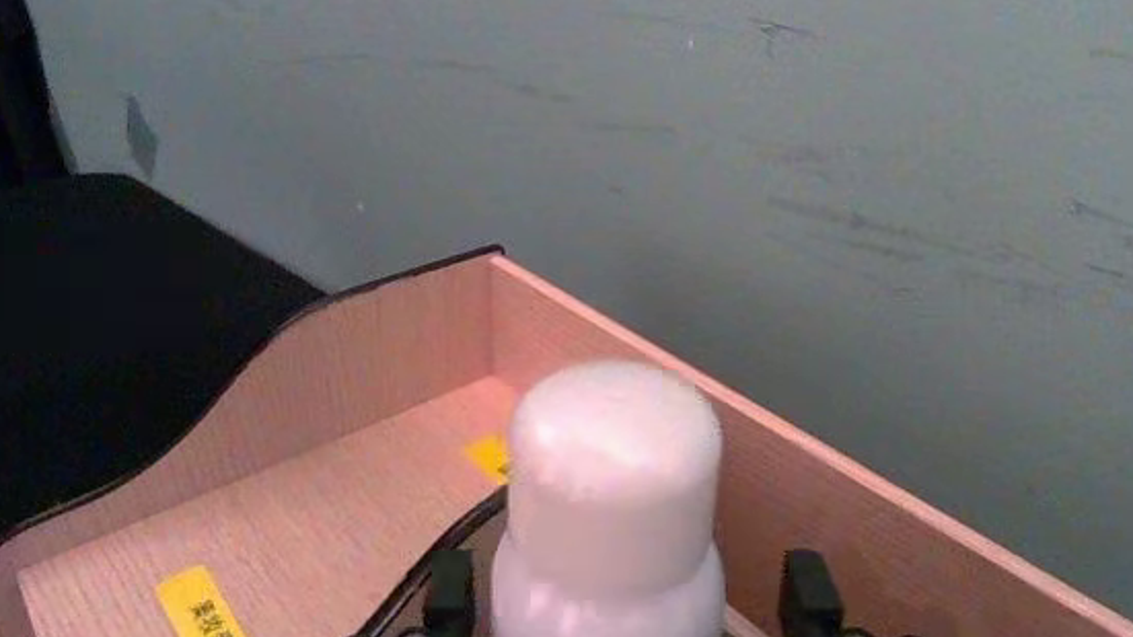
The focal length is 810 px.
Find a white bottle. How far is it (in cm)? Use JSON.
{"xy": [607, 576], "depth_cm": 12.8}
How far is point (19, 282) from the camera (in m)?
0.57
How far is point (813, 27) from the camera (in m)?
0.27
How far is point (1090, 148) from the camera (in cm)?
22.3
